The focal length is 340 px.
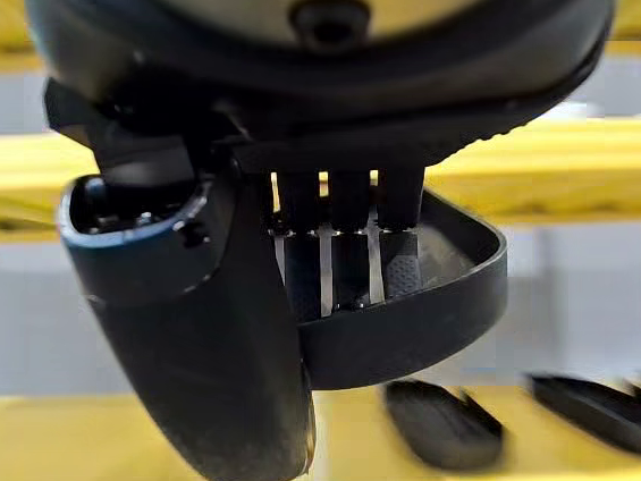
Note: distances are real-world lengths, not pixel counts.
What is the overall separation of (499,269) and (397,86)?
7.0 cm

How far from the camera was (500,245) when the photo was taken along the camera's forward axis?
0.11 meters

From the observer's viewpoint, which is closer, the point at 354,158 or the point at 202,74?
the point at 202,74

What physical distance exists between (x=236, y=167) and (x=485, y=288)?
0.07 metres

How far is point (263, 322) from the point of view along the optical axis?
0.07m

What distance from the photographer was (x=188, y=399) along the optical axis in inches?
2.57

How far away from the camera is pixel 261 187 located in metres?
0.09

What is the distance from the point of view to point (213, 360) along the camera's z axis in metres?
0.06

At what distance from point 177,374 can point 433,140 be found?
6.4 centimetres

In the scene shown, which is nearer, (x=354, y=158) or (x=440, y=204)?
(x=354, y=158)

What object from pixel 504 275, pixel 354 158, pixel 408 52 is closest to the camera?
pixel 408 52

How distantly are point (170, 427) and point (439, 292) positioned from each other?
0.226ft

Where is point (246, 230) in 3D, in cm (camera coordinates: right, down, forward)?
(-1.4, -0.2, 6.5)

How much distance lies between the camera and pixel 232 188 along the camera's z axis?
6.3 centimetres

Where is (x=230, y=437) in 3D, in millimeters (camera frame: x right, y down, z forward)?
(-19, 41, 70)

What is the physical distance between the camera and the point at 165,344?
6.0 cm

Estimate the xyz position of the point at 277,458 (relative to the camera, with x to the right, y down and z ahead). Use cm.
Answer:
(-1.0, 4.9, 7.6)

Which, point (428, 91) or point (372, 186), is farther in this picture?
point (372, 186)

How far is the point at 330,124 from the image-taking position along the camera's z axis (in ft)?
0.20

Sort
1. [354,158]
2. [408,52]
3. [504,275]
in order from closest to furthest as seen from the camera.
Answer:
[408,52] < [354,158] < [504,275]

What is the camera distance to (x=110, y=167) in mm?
58
